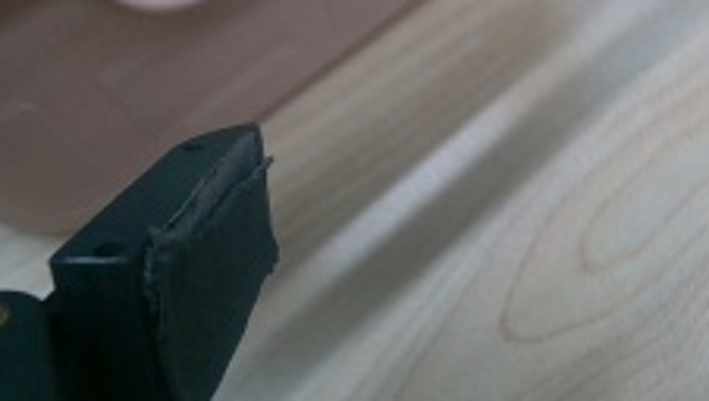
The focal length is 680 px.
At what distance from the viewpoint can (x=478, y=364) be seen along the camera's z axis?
14.0cm

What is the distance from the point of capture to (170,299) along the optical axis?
0.252 feet

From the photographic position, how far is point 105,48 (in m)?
0.12

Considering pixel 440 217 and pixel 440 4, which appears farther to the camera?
pixel 440 4

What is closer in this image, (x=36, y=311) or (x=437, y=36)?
(x=36, y=311)

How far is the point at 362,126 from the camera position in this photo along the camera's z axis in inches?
6.58

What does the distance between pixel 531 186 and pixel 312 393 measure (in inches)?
2.59

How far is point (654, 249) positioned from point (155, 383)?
0.360 ft

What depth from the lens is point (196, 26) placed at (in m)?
0.13

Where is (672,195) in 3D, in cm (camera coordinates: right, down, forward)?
(7.3, -0.1, 14.7)

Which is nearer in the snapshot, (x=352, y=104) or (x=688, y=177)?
(x=688, y=177)

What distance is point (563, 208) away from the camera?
15.0 cm

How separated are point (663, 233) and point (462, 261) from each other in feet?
0.15

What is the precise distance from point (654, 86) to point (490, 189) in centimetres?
5.0

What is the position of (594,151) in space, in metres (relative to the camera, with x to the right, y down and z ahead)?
(0.057, -0.011, 0.155)

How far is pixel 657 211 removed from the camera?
0.480 ft

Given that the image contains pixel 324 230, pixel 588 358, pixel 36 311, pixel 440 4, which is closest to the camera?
pixel 36 311

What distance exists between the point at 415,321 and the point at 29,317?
3.38 inches

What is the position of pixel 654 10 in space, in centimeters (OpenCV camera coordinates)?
(7.9, -5.0, 16.8)

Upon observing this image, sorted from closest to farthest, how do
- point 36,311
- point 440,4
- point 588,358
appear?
1. point 36,311
2. point 588,358
3. point 440,4

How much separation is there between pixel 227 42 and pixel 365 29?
0.04 metres

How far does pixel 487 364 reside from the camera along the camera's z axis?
14.0 centimetres

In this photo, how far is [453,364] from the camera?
141mm
